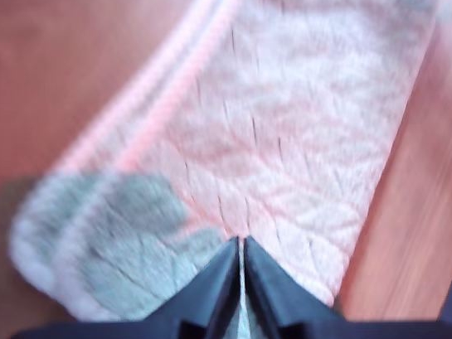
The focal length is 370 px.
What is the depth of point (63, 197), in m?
0.184
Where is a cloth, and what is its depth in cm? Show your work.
Position in the image: (262, 139)
Opposite edges: (123, 92), (376, 184)
Span in the image = √((376 - 123)² + (184 - 92)²) = 269 px
Real span ≈ 14.5 cm
Distance from the camera = focal length × real span / span in the image = 370 × 14.5 / 269 = 19.9 cm
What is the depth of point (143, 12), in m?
0.227
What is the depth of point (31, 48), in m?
0.210
